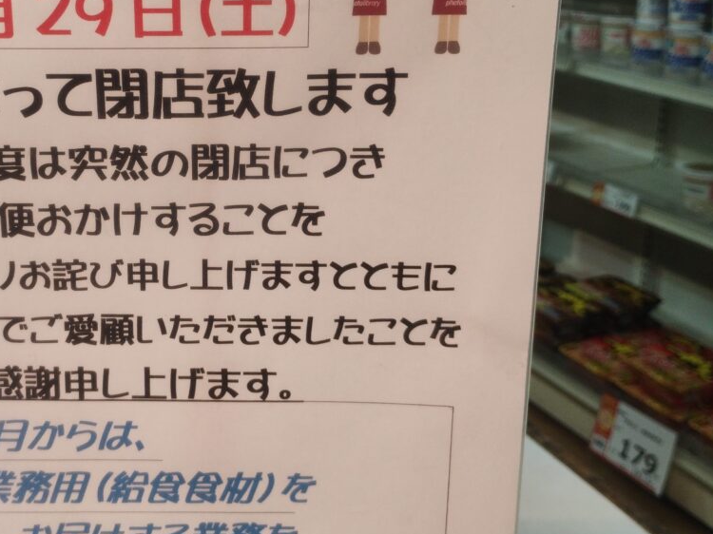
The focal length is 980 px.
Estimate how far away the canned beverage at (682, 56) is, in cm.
209.9
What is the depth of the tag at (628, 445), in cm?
213.1
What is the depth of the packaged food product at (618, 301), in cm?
251.8
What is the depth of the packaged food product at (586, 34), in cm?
234.6
